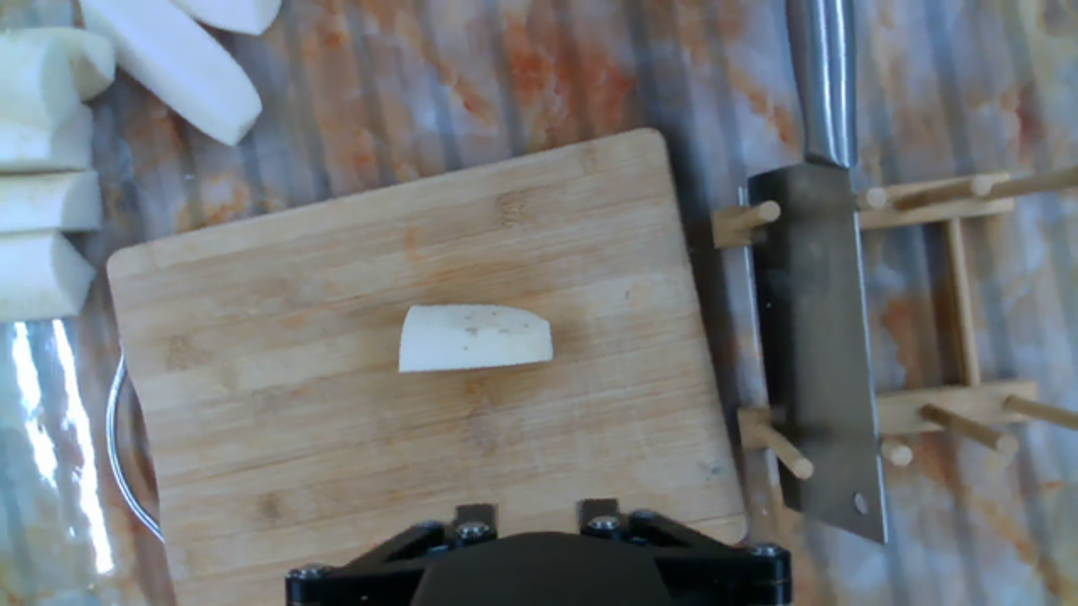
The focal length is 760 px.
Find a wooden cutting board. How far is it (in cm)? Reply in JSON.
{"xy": [320, 448], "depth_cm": 44.4}
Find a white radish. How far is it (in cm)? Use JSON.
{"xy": [458, 337], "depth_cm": 40.2}
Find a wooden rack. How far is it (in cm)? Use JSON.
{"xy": [922, 413], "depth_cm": 40.9}
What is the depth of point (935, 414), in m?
0.396
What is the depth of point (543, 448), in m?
0.431
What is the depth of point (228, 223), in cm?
46.4
